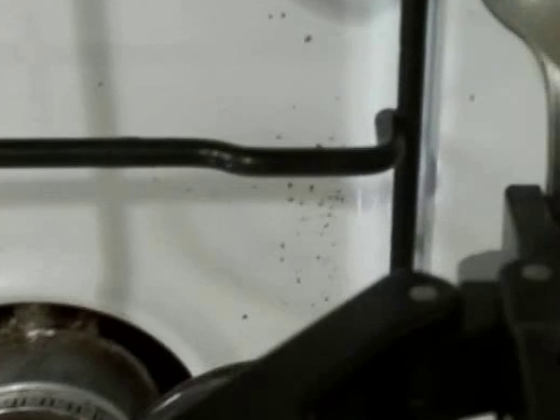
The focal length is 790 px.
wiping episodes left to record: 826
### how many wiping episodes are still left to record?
there are 826 wiping episodes left to record.

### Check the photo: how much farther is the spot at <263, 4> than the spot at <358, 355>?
0.111m.

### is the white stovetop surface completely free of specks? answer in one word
no

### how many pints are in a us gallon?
8 pints

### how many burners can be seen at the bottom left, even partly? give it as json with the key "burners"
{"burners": 1}

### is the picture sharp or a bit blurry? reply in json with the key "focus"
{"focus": "a bit blurry"}

